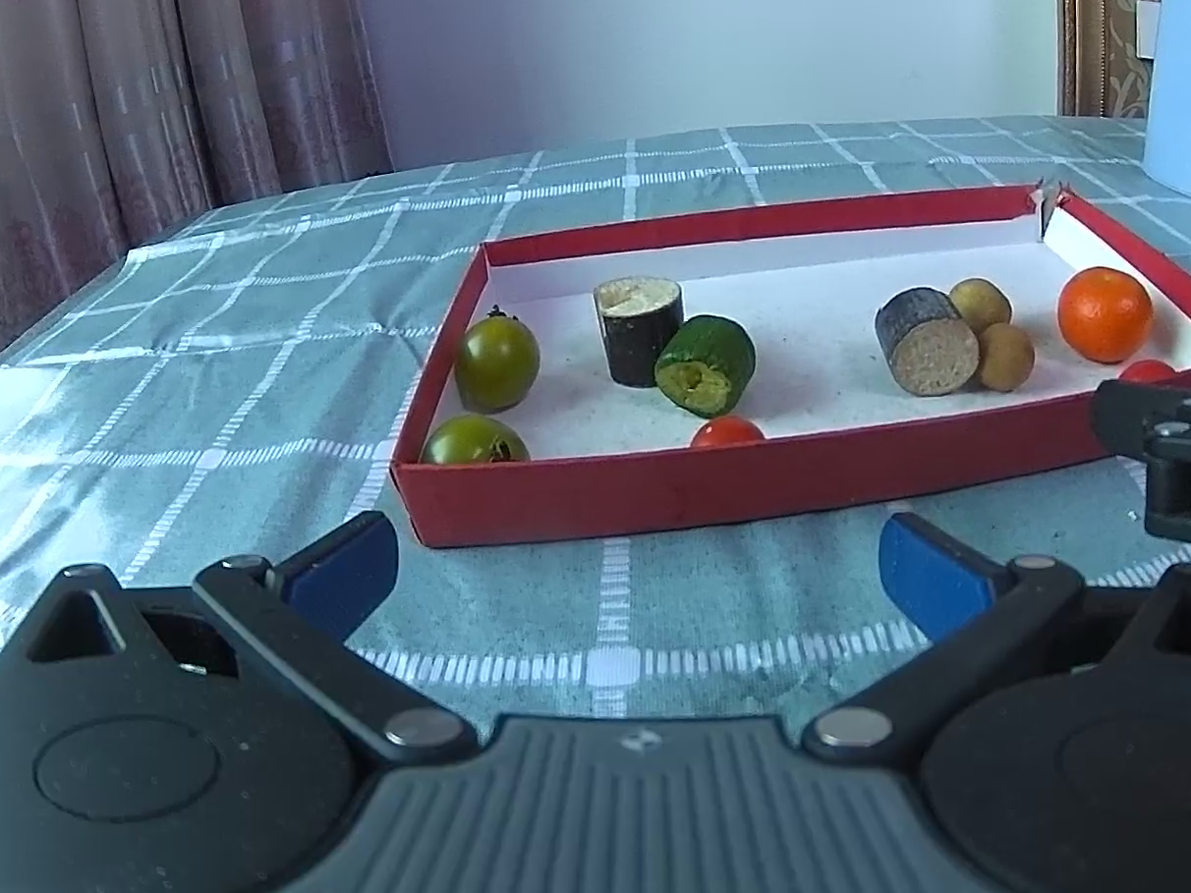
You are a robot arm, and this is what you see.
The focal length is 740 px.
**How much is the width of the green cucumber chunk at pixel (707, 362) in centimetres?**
3.2 cm

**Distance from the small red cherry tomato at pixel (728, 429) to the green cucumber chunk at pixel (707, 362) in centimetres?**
3.8 cm

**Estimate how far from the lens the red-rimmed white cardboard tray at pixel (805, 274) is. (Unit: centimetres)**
36.7 cm

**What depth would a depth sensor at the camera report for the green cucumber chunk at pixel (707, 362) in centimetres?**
25.5 cm

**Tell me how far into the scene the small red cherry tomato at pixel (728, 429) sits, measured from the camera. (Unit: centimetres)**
22.2 cm

